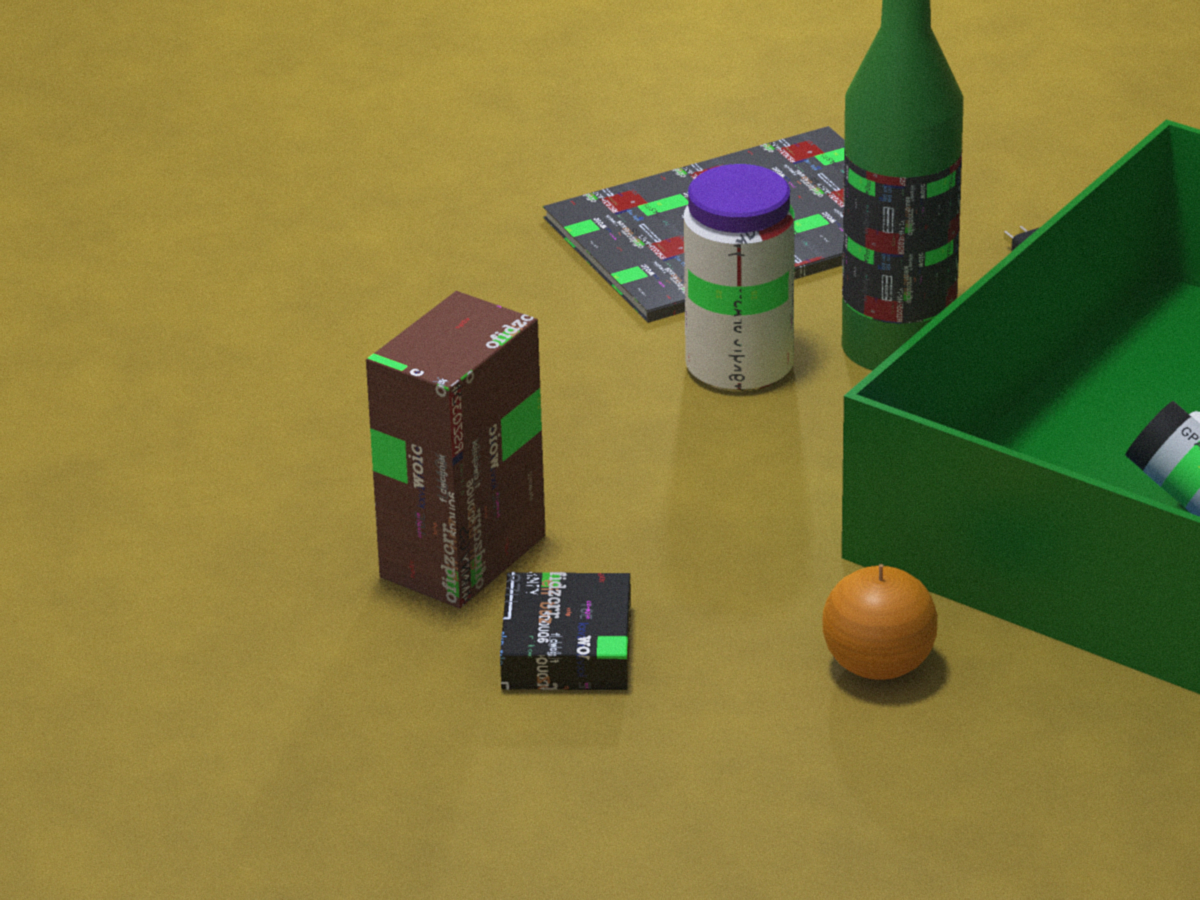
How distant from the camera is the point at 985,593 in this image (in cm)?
247.5

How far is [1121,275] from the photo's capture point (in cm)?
273.9

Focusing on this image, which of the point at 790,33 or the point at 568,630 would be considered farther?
the point at 790,33

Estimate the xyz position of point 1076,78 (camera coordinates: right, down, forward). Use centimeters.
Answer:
(35.1, -27.4, 302.8)

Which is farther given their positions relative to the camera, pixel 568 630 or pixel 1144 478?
pixel 1144 478

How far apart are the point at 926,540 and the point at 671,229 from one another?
441 mm

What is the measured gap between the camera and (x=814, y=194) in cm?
287.8

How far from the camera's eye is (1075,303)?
269.2cm

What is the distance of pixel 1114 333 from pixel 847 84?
386 millimetres

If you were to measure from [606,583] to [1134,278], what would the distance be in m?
0.50

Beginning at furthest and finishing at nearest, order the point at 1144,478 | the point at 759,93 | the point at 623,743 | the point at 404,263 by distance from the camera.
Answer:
the point at 759,93, the point at 404,263, the point at 1144,478, the point at 623,743

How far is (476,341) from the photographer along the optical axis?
2.45 meters

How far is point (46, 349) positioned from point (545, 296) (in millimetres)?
338

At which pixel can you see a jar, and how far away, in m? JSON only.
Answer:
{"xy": [739, 277], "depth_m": 2.634}

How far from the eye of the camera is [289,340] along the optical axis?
108.41 inches

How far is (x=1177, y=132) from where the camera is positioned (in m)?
2.73

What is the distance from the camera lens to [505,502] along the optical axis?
2.50 metres

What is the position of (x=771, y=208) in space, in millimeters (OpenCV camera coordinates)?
(109, -154, 2618)
